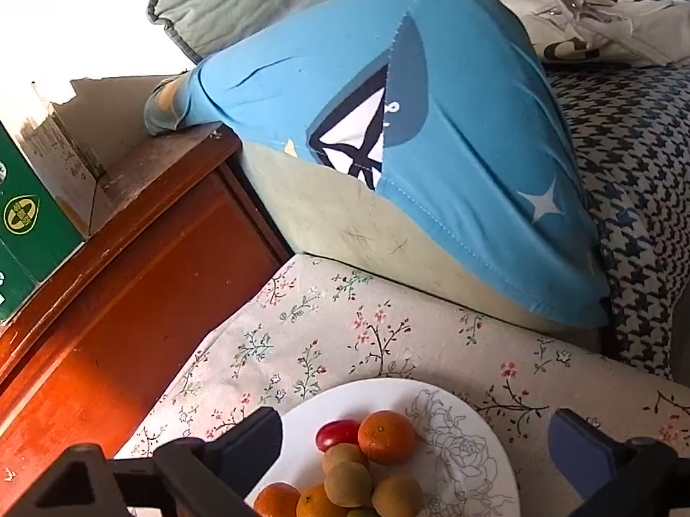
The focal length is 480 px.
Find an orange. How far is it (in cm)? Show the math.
Pixel: (387, 439)
Edges: (357, 437), (416, 437)
Span in the image = 416 - 357 = 59 px
Actual span ≈ 3.3 cm
Distance = focal length · actual span / span in the image = 480 · 3.3 / 59 = 26.8 cm
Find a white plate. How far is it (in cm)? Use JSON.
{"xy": [461, 469], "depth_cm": 24.8}
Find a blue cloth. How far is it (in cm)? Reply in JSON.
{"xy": [412, 83], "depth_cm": 21.1}
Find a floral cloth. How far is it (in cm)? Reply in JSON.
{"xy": [326, 324], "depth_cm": 39.2}
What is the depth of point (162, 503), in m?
0.079
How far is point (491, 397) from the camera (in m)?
0.280
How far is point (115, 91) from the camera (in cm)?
61.3
